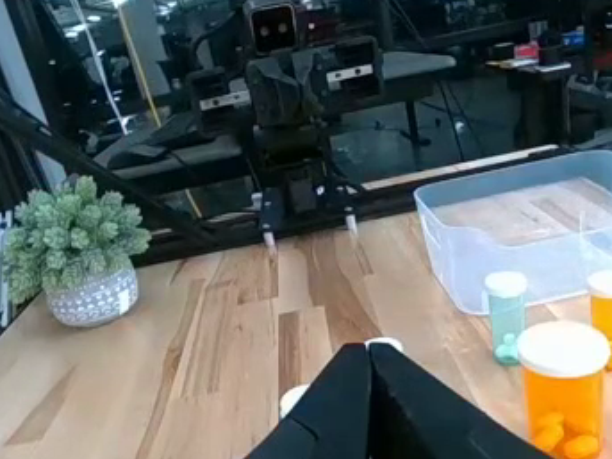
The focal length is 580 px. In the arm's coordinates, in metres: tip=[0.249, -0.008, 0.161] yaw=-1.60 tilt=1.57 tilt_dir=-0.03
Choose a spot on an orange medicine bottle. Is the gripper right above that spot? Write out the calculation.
Orange medicine bottle: pixel (562, 347)
Where the gripper would land: below the image
Gap right in the image ≈ 0.095 m
Gap up in the image ≈ 0.165 m
Image right, in the arm's axes = (cos(yaw), sin(yaw)) = (cos(-1.60), sin(-1.60)) = (-0.029, -1.000)
Image up, in the arm's axes = (-sin(yaw), cos(yaw)) = (1.000, -0.029)
Move = gap right × image right + gap up × image up = 0.095 × (-0.029, -1.000) + 0.165 × (1.000, -0.029) = (0.162, -0.100) m
Target = tip + move = (0.249, -0.008) + (0.162, -0.100) = (0.411, -0.108) m
Length of the move = √(0.162² + (-0.100)²) = 0.190 m
Lined up (within 0.02 m)? 0.190 ≥ 0.02, so no
